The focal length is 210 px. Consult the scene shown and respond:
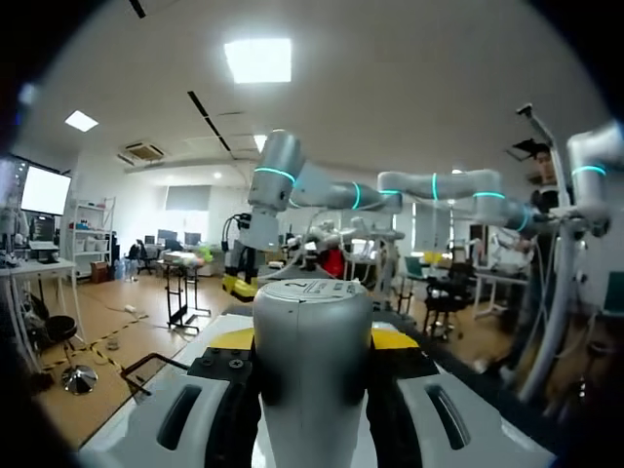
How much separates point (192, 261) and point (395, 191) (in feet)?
6.42

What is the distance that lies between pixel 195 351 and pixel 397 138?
3254mm

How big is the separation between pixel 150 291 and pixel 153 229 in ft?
7.74

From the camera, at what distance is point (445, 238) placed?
4.36m

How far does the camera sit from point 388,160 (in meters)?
3.45

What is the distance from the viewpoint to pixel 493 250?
2.57m

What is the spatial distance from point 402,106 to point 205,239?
4.76m

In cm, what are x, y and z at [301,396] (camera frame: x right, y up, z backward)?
(-0.6, -6.2, -6.5)

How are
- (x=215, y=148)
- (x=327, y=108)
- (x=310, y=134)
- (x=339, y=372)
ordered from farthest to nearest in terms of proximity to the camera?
(x=215, y=148) > (x=310, y=134) > (x=327, y=108) > (x=339, y=372)

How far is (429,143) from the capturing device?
2.58m

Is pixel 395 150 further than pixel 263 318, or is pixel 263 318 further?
pixel 395 150

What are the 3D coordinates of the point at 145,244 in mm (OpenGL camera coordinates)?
(-4407, -75, -3965)

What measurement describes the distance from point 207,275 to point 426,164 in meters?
5.43

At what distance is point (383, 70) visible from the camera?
1.37m

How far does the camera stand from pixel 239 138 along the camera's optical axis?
287.5cm

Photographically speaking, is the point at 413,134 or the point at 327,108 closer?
the point at 327,108

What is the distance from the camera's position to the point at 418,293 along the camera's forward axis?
147.18 inches

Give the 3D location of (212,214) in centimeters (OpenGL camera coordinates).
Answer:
(-253.7, 66.1, -451.4)

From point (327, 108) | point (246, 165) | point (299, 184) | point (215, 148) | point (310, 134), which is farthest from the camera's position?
point (246, 165)

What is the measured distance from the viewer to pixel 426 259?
4.31 metres

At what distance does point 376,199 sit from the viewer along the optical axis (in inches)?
27.45

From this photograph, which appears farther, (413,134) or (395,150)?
(395,150)

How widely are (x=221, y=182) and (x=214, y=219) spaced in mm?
929
